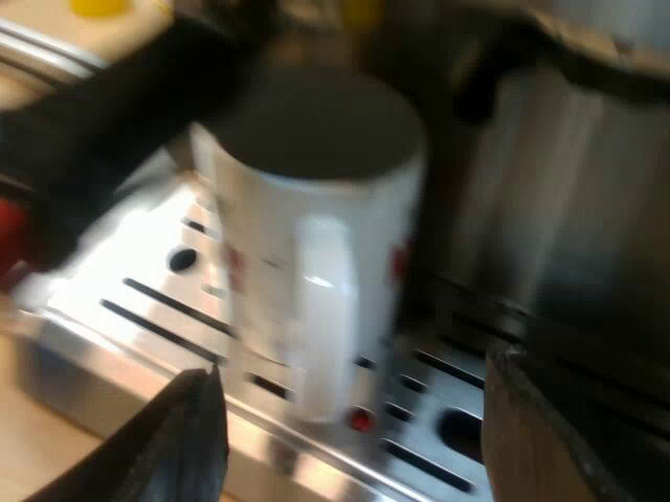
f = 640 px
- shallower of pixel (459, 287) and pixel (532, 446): Pixel (532, 446)
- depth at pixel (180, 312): 0.291 meters
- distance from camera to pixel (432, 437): 0.260 meters
